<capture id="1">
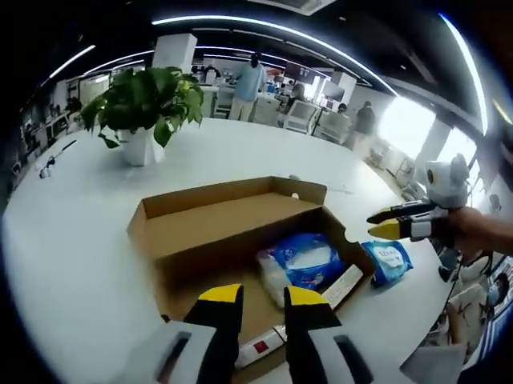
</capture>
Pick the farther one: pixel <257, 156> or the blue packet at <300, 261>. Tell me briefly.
Pixel <257, 156>.
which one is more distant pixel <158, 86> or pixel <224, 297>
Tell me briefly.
Pixel <158, 86> lies farther out.
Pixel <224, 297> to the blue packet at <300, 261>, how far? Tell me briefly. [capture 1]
Roughly 0.173 metres.
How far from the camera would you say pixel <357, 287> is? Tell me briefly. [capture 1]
0.215 metres.
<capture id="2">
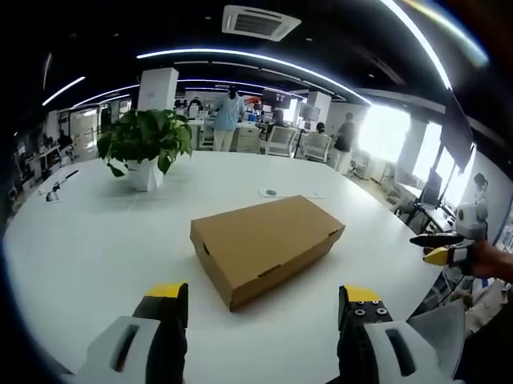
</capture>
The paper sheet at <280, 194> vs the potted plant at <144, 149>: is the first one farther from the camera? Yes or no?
yes
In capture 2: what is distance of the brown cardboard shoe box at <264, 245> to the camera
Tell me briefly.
I'd say 0.267 metres.
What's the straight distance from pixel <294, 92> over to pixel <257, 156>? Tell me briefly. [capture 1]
Estimated: 2.349 metres.
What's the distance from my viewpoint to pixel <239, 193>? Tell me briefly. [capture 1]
Looks like 0.363 metres.
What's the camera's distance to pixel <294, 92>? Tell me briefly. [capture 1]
Pixel <294, 92> sits about 2.173 metres away.
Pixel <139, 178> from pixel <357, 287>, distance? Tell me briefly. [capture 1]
About 0.538 metres, straight-line.
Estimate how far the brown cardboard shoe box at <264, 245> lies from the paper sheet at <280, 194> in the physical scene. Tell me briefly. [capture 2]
They're about 0.410 metres apart.
